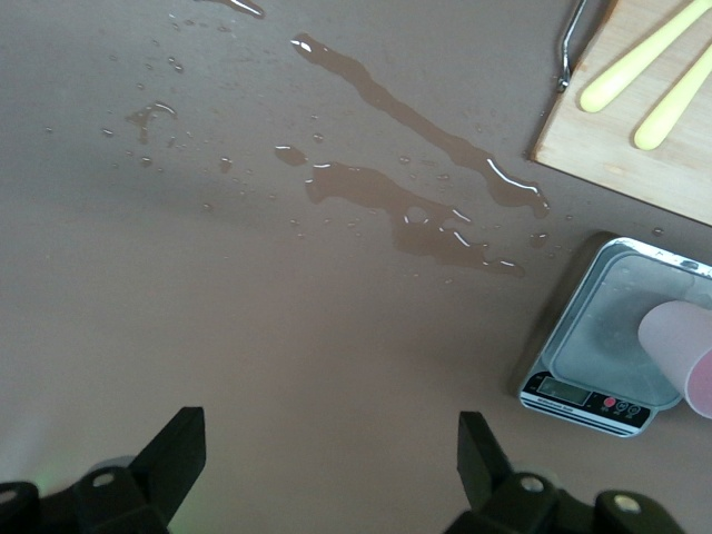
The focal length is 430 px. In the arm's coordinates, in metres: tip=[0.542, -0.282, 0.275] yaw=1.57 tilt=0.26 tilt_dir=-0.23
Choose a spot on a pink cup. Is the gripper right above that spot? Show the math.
Pink cup: pixel (679, 350)
Going straight down, the gripper lands at: (365, 239)
Gap right in the image ≈ 0.253 m
Gap up in the image ≈ -0.066 m
Image right, in the arm's axes = (cos(yaw), sin(yaw)) = (cos(1.57), sin(1.57)) = (0.001, 1.000)
Image up, in the arm's axes = (-sin(yaw), cos(yaw)) = (-1.000, 0.001)
Move = gap right × image right + gap up × image up = 0.253 × (0.001, 1.000) + (-0.066) × (-1.000, 0.001) = (0.066, 0.253) m
New position = tip + move = (0.542, -0.282) + (0.066, 0.253) = (0.608, -0.029) m
Length of the move = √(0.066² + 0.253²) = 0.261 m
Lined up (within 0.02 m)? 0.261 ≥ 0.02, so no
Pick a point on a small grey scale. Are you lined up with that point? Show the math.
Small grey scale: pixel (601, 356)
Going straight down, the gripper lands at: (365, 239)
Gap right in the image ≈ 0.229 m
Gap up in the image ≈ -0.109 m
Image right, in the arm's axes = (cos(yaw), sin(yaw)) = (cos(1.57), sin(1.57)) = (0.001, 1.000)
Image up, in the arm's axes = (-sin(yaw), cos(yaw)) = (-1.000, 0.001)
Move = gap right × image right + gap up × image up = 0.229 × (0.001, 1.000) + (-0.109) × (-1.000, 0.001) = (0.109, 0.229) m
New position = tip + move = (0.542, -0.282) + (0.109, 0.229) = (0.651, -0.053) m
Length of the move = √(0.109² + 0.229²) = 0.254 m
Lined up (within 0.02 m)? 0.254 ≥ 0.02, so no
